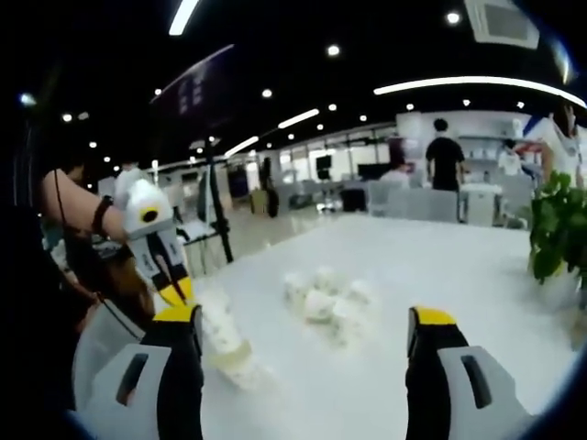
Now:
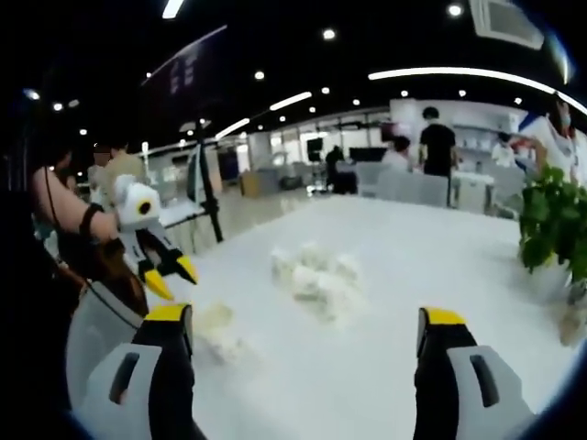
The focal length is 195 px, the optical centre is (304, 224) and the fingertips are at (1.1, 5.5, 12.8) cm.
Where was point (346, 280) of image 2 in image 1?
[358, 304]
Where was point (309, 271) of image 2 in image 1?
[322, 295]
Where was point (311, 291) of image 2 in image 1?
[323, 316]
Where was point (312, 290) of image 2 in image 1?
[324, 315]
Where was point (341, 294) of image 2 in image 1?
[353, 320]
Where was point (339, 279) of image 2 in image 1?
[352, 303]
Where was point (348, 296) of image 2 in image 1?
[360, 322]
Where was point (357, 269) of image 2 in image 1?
[368, 293]
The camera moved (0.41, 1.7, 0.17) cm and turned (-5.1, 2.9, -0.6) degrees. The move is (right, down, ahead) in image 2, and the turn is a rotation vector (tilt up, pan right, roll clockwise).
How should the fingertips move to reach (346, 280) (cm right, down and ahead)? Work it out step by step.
Match in image 1: (358, 304)
Lens distortion: small
Corrected for the turn = (358, 304) rotated by (5.1, -2.9, 0.6) degrees = (345, 284)
Disparity in y = 284 - 280 = 4 px, too small to triangulate
Estimated depth ≈ 33.5 cm
Right of the camera ≈ 7.5 cm
Down from the camera ≈ 10.1 cm
Offset = (right, down, depth) - fingertips = (7.5, 10.1, 33.5) - (1.1, 5.5, 12.8) = (6.4, 4.6, 20.7) cm
Is that point where the fingertips would close? no
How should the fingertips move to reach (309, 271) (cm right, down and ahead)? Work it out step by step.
Match in image 1: (322, 295)
Lens distortion: small
Corrected for the turn = (322, 295) rotated by (5.1, -2.9, 0.6) degrees = (311, 276)
Disparity in y = 276 - 271 = 5 px, too small to triangulate
Estimated depth ≈ 37.8 cm
Right of the camera ≈ 1.0 cm
Down from the camera ≈ 9.4 cm
Offset = (right, down, depth) - fingertips = (1.0, 9.4, 37.8) - (1.1, 5.5, 12.8) = (-0.1, 3.9, 25.0) cm
Is that point where the fingertips would close? no
